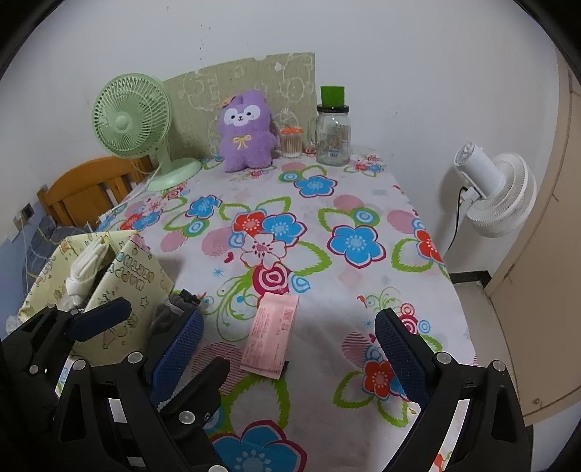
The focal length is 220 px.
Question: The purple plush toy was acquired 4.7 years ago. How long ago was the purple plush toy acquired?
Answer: 4.7 years ago.

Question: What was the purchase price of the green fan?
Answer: The photo cannot show that.

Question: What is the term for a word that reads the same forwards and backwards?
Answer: Such a word is called a palindrome.

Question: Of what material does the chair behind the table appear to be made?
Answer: The chair appears to be made of wood.

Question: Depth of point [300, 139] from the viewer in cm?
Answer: about 51 centimeters

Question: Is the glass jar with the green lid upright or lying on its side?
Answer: Upright.

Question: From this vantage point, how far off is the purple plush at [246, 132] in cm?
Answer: about 46 centimeters

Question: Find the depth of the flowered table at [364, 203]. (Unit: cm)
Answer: about 37 centimeters

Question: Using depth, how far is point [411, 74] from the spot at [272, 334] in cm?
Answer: about 69 centimeters

